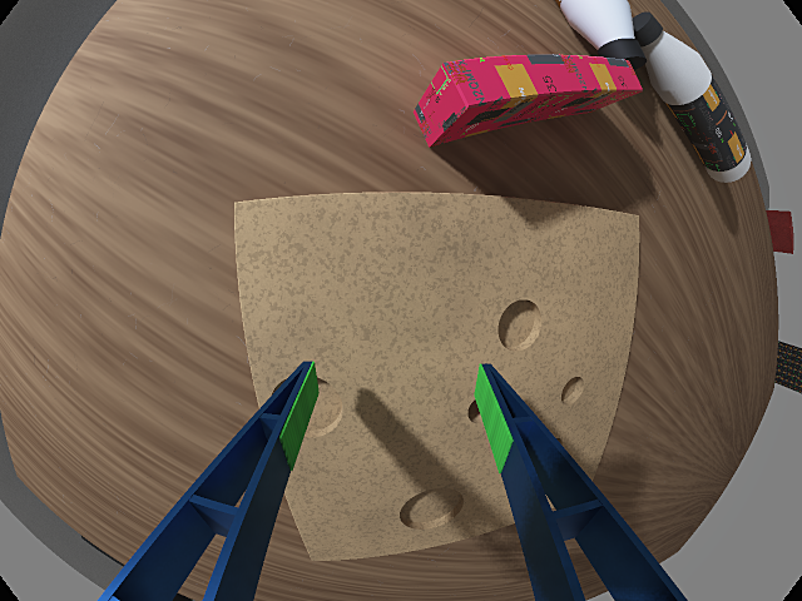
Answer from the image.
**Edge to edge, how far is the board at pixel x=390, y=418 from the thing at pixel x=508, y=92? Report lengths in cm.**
2

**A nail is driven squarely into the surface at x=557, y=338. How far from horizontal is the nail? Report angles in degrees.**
90

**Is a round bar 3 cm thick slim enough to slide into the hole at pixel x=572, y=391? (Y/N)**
N

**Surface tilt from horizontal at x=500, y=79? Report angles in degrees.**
0

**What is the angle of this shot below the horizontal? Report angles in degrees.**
75

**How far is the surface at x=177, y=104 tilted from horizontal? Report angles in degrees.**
0

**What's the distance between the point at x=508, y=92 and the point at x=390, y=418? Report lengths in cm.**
14

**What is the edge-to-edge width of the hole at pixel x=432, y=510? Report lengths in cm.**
4

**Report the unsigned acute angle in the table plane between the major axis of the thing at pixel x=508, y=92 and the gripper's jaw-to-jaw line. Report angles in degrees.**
24

